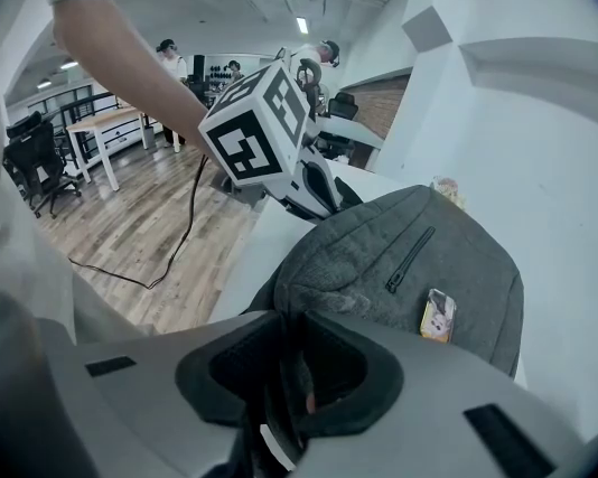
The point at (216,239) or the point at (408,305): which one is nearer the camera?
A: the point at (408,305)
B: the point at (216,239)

A

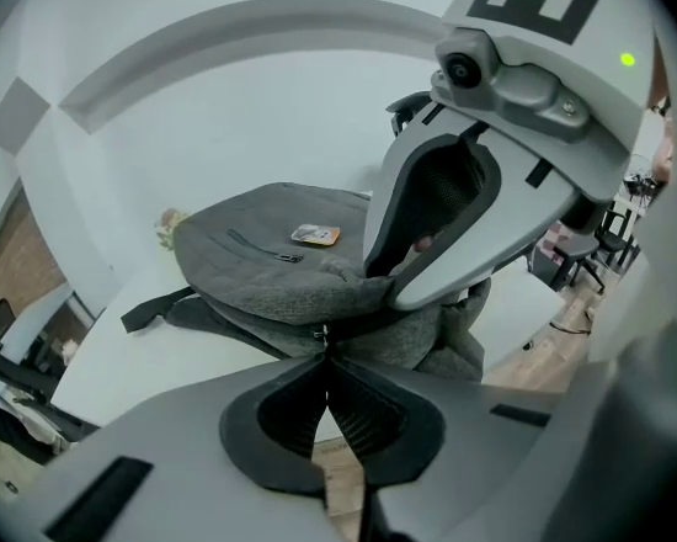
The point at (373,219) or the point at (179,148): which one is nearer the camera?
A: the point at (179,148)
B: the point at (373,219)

B

